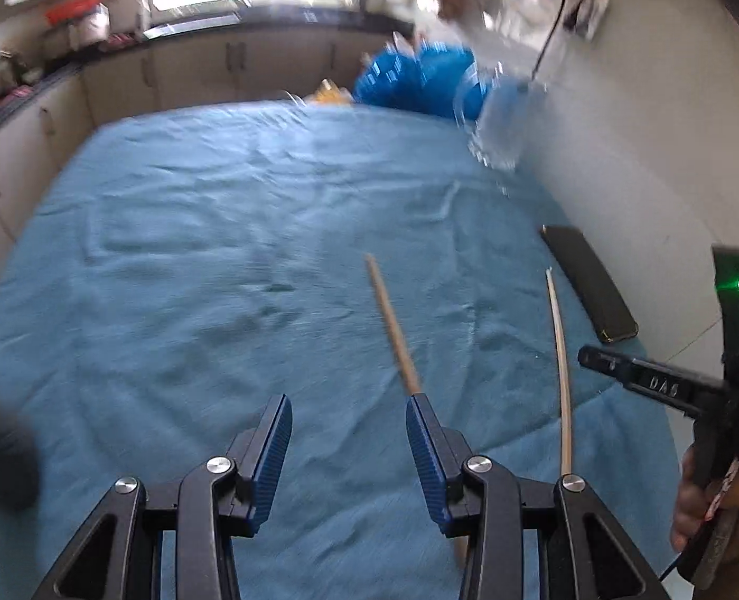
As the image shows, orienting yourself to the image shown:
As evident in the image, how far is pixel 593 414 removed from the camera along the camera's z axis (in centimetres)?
21.4

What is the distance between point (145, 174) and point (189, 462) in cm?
30.9

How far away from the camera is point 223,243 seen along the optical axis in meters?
0.239

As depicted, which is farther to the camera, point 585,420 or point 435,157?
point 435,157

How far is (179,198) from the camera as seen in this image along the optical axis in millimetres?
262

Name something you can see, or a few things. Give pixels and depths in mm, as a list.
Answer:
- cloth [205,260]: 226 mm

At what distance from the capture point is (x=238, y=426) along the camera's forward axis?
16.2cm

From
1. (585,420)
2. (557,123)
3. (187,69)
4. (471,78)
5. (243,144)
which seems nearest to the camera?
(585,420)

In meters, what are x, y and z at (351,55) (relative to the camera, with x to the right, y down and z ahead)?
(-0.058, -1.018, 1.062)

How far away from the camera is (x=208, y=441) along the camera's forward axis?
0.152 metres

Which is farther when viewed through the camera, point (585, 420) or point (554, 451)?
point (585, 420)

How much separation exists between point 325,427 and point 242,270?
0.129 m

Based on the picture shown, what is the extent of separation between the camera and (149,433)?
14.4 centimetres

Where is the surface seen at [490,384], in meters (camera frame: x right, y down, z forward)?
(0.087, 0.059, 0.214)

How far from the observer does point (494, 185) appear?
39.0 centimetres

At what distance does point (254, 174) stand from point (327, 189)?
0.260ft

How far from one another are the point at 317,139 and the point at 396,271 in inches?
8.90

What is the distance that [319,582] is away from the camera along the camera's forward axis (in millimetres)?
118
